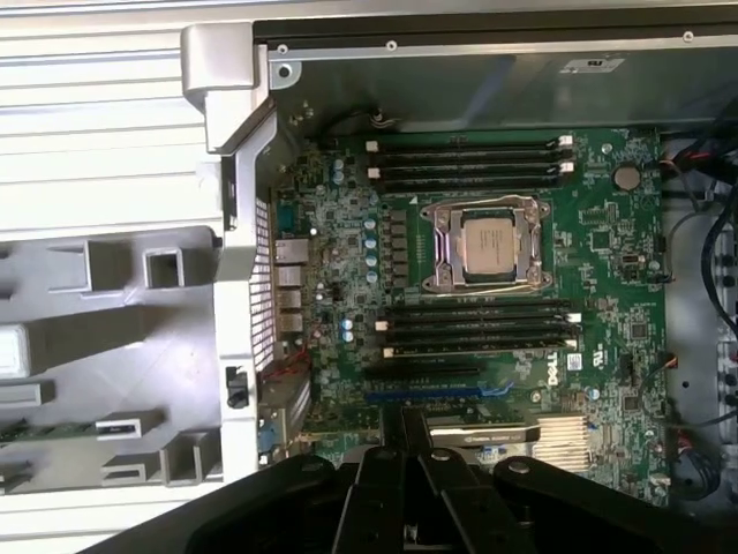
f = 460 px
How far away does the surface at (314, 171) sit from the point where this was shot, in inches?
Looks like 14.1 inches.
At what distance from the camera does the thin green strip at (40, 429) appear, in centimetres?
It's 37.4 centimetres away.
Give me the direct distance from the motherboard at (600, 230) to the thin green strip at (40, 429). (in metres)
Around 0.485 metres.
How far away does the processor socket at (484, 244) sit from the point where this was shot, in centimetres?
Approximately 35.1 centimetres.
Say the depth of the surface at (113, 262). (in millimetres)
362 millimetres from the camera.
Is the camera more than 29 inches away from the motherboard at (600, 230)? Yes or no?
no
